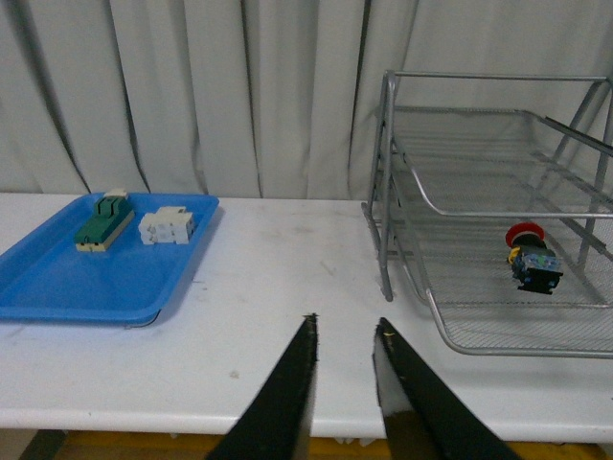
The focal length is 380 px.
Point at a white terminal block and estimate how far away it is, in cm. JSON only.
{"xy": [166, 225], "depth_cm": 59.2}
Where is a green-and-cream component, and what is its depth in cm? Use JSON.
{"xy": [102, 219], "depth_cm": 61.7}
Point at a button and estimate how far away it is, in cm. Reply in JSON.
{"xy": [533, 259], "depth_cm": 36.4}
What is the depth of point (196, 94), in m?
0.63
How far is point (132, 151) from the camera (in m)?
0.69
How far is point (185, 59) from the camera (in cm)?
60.2
